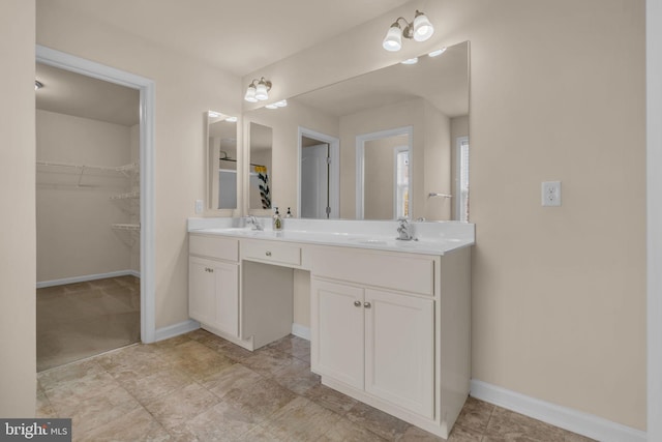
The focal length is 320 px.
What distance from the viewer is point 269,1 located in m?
1.98

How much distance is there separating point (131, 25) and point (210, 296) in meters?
2.02

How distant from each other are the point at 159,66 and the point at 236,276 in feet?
5.68

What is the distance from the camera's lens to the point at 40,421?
1.43 m

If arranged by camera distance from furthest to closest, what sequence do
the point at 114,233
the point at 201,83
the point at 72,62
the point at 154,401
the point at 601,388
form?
the point at 114,233 > the point at 201,83 > the point at 72,62 > the point at 154,401 > the point at 601,388

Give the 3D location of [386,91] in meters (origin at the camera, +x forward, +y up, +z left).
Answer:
(2.08, 0.84, -0.36)

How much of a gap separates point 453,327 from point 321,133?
161cm

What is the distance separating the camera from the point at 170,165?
2.54m

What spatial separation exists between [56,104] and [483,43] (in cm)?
468

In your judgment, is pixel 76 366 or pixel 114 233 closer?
pixel 76 366

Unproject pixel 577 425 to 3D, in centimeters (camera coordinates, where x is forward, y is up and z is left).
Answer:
(149, -95, -114)

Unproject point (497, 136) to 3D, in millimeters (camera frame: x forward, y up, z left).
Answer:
(1684, 446, -873)

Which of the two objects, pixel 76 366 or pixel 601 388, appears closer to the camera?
pixel 601 388

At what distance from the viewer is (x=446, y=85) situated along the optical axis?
1864 mm

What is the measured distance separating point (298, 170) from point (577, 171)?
1789 millimetres

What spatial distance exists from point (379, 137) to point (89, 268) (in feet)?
15.3

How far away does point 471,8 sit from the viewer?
175 centimetres

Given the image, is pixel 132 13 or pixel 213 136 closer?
pixel 132 13

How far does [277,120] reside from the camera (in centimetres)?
272

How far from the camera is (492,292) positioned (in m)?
1.71

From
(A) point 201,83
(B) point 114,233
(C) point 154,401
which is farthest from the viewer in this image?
(B) point 114,233

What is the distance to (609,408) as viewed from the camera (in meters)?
1.43

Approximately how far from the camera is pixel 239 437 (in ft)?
4.74
